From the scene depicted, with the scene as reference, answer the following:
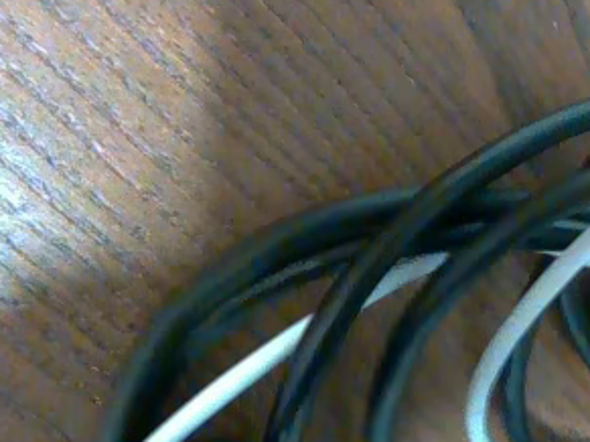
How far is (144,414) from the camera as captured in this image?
0.094 meters

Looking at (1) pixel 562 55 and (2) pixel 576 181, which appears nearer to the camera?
(2) pixel 576 181

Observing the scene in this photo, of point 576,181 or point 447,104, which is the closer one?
point 576,181

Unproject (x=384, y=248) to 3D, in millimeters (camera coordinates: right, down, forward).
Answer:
(12, 4, 88)

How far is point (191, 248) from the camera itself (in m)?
0.095

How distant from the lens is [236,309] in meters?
0.096

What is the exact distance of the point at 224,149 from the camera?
94mm

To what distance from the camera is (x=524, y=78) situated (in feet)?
0.344

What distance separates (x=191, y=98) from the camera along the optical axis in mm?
92

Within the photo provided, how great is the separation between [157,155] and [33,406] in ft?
0.119

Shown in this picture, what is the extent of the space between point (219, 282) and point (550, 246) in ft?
0.153

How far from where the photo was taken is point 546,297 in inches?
3.57

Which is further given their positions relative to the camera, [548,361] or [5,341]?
[548,361]

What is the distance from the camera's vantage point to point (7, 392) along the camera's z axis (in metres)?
0.091

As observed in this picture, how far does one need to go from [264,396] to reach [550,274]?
46mm

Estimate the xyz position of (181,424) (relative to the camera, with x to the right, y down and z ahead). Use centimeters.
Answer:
(-1.5, 2.7, 9.2)

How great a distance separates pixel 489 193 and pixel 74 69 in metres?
0.056

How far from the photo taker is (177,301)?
0.094 m

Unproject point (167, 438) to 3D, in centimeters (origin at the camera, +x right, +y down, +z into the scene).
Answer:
(-1.7, 2.9, 9.2)
